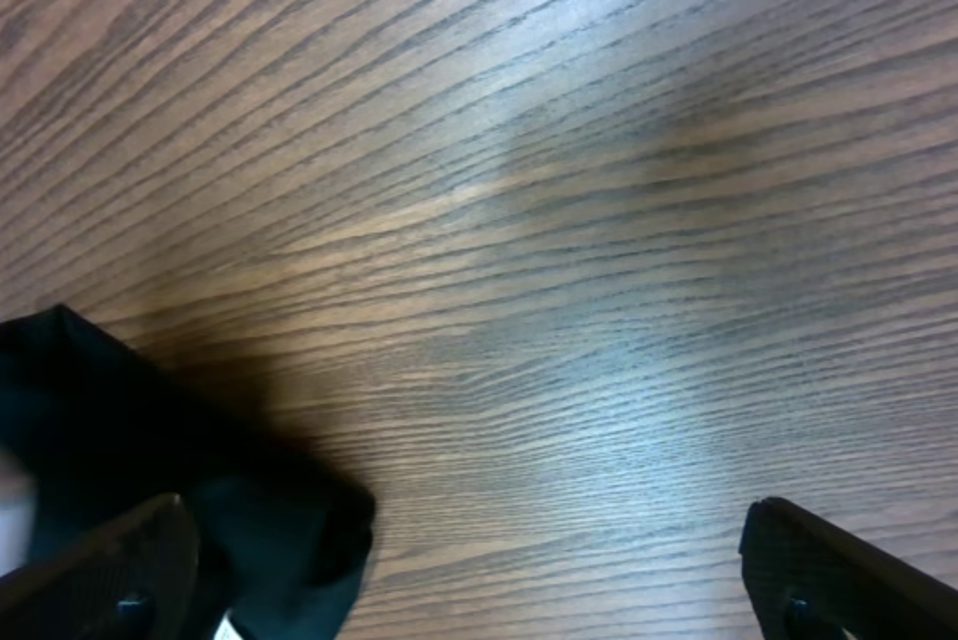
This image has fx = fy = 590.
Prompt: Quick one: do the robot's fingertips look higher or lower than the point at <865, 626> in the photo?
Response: Higher.

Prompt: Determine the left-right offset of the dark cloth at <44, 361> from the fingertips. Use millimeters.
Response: Left by 190mm.

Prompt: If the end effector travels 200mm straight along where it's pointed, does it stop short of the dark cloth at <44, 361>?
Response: No.

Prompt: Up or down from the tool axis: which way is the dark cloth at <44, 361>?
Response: Down.

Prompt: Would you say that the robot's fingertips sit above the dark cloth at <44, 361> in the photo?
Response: No.

